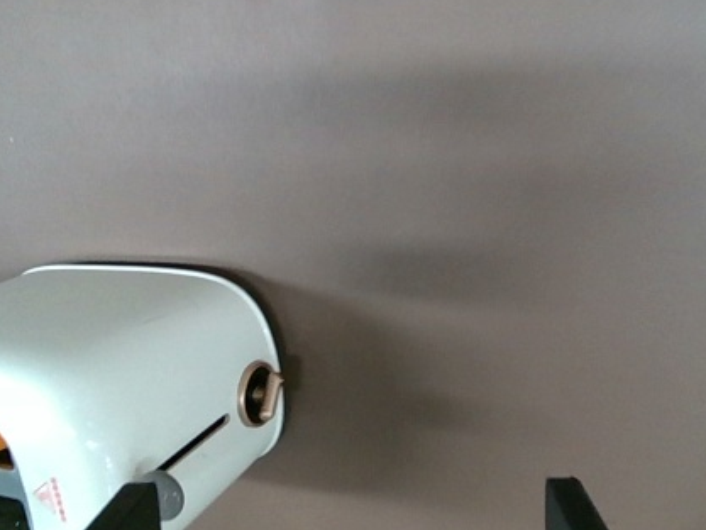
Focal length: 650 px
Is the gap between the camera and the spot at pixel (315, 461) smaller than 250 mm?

no

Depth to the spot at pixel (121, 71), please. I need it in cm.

about 43.0 cm

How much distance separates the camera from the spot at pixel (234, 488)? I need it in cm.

about 49.6 cm

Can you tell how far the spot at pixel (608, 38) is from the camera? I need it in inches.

about 12.0 in

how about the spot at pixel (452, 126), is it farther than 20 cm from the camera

yes

